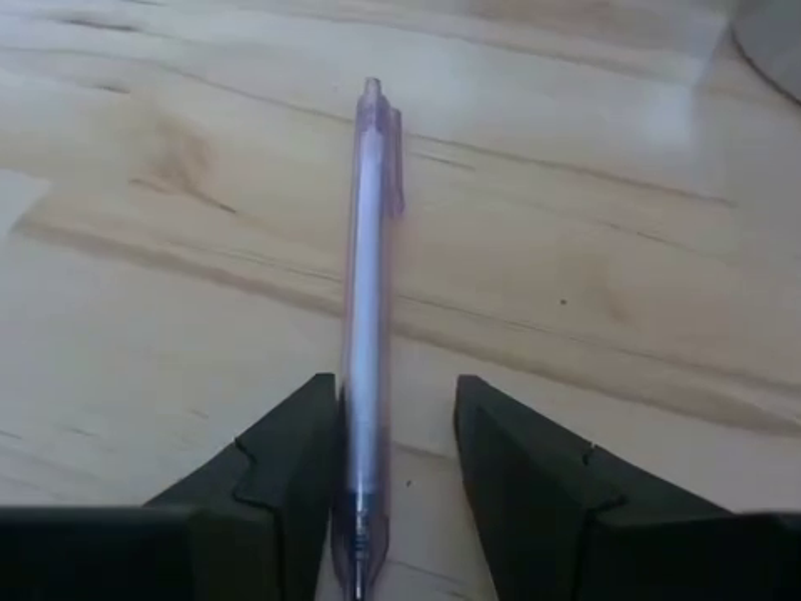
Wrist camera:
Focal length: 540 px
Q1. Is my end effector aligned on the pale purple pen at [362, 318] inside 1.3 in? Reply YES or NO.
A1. YES

